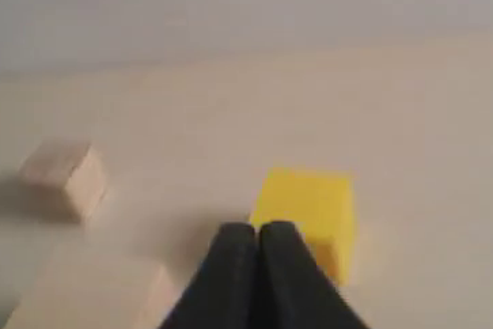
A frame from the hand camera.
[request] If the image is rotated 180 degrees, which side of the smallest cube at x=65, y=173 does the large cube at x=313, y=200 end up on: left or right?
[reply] Left
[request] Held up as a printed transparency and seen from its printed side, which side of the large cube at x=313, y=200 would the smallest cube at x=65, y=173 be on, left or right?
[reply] Left
